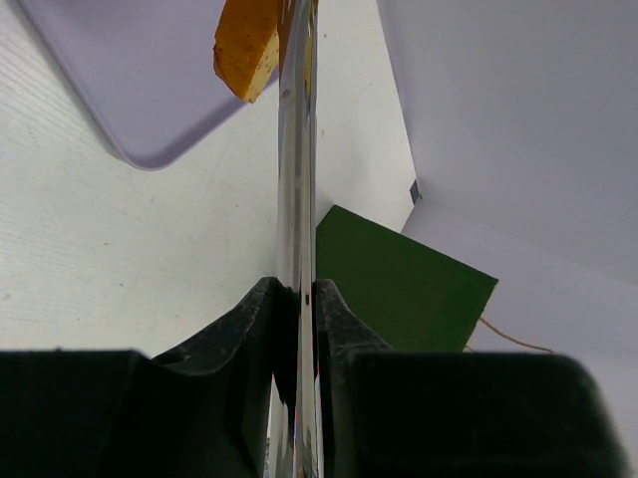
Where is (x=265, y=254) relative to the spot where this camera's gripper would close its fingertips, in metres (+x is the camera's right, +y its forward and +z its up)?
(-0.057, 0.385, 0.001)

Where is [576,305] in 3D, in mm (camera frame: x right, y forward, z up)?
(630, 920, -148)

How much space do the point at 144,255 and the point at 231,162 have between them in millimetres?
126

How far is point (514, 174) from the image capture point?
0.728m

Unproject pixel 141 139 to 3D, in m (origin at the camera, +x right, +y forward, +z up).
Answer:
(-0.133, 0.303, 0.080)

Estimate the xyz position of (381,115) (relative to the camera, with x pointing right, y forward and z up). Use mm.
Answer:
(115, 646, 212)

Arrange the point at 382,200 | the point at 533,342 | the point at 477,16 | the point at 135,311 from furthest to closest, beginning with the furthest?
the point at 533,342 → the point at 382,200 → the point at 477,16 → the point at 135,311

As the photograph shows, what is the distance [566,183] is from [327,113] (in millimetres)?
453

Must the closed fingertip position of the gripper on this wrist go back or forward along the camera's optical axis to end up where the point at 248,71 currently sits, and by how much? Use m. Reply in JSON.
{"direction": "forward", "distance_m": 0.032}

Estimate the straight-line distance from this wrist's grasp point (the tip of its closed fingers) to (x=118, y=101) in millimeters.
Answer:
218

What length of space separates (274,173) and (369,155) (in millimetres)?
262

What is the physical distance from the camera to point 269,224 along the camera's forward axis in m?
0.511

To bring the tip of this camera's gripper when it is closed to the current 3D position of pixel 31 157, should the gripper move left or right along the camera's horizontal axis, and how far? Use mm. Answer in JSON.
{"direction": "left", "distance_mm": 174}

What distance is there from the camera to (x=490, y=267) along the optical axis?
1004 mm

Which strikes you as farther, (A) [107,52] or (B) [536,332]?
(B) [536,332]

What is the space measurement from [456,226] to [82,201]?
950 mm

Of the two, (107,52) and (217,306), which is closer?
(107,52)

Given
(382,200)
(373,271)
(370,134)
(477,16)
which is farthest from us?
(382,200)

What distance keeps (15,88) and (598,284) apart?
3.651 ft

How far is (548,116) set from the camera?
1.758 ft

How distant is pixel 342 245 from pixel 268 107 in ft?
0.832

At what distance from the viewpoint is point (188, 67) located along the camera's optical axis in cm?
31.1

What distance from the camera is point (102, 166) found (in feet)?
0.947

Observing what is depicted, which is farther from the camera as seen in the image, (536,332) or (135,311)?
(536,332)

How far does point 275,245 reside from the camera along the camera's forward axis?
0.545m

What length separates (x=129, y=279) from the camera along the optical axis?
0.357 m

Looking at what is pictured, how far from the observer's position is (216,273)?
0.461 m
